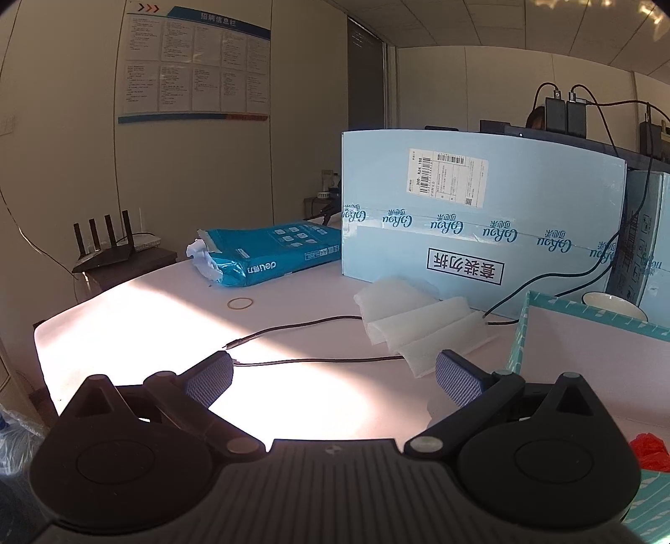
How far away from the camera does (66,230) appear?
3.495ft

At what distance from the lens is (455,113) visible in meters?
3.303

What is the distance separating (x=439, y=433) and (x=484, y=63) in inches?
170.24

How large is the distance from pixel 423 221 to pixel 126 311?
52.1 cm

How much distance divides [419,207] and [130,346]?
47.9 centimetres

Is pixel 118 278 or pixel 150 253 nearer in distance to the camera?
pixel 118 278

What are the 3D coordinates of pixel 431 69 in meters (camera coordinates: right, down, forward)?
(1.278, -2.734, 3.241)

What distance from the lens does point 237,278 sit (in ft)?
1.770

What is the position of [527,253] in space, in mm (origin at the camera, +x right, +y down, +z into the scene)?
(283, -39, 391)

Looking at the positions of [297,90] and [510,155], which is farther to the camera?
[297,90]

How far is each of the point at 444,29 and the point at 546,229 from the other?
3683 millimetres

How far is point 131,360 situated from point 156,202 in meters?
1.450

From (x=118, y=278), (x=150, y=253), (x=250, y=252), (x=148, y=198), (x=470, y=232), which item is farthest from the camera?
(x=148, y=198)

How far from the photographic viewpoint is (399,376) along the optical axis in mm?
326

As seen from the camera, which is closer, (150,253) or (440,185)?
(440,185)

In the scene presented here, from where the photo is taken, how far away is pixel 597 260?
32.2cm

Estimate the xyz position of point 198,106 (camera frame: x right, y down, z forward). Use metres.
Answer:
(-0.798, -1.037, 1.529)

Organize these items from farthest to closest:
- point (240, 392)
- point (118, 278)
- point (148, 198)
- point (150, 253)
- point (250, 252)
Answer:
point (148, 198), point (150, 253), point (118, 278), point (250, 252), point (240, 392)

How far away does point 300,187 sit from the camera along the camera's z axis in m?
2.512

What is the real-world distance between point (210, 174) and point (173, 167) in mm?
270

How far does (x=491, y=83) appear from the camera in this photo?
291.6 cm

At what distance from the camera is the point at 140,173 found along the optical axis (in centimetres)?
134.9

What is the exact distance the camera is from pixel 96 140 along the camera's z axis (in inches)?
42.58
